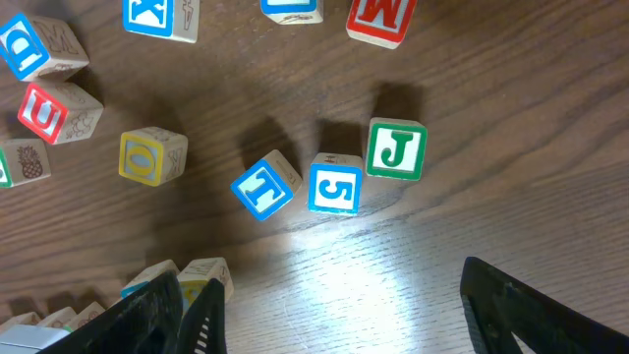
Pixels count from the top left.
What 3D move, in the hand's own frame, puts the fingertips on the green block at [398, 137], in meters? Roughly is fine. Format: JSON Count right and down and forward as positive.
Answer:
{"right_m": 0.05, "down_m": -0.02, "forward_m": 0.09}
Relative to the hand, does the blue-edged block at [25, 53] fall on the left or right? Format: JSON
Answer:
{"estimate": "left"}
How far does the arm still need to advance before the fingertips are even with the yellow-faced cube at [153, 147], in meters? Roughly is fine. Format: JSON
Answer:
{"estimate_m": 0.12}
